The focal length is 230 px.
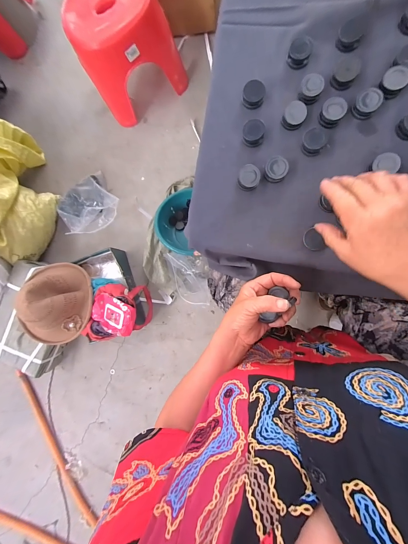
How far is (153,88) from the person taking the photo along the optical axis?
92.1 cm

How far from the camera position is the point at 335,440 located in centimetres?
19.3

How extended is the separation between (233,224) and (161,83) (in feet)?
3.022

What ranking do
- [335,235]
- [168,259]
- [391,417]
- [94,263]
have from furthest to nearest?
[94,263] → [168,259] → [335,235] → [391,417]

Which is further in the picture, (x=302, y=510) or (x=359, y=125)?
(x=359, y=125)

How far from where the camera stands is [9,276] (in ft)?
2.672

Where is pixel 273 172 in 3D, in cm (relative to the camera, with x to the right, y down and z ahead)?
(10.8, -15.4, 34.9)

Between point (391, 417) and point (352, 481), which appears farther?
point (391, 417)

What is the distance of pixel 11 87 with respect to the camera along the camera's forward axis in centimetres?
110.2

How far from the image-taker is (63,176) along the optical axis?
1032 mm

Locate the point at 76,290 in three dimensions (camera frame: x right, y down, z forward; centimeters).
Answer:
(-44.1, 6.3, 78.1)

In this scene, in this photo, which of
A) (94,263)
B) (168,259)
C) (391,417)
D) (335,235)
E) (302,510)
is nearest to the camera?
(302,510)

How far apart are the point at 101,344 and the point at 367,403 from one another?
895 millimetres

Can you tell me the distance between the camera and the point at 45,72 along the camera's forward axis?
1.060 m

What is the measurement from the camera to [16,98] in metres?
1.080

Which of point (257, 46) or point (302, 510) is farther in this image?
point (257, 46)

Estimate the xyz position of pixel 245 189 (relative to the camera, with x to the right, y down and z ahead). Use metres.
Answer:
(0.065, -0.130, 0.354)

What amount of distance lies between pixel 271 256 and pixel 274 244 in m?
0.018

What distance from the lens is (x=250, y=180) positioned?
0.346 m

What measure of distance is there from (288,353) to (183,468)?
213mm

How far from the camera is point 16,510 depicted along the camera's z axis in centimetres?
89.3

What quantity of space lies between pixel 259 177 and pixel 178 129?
0.742 m
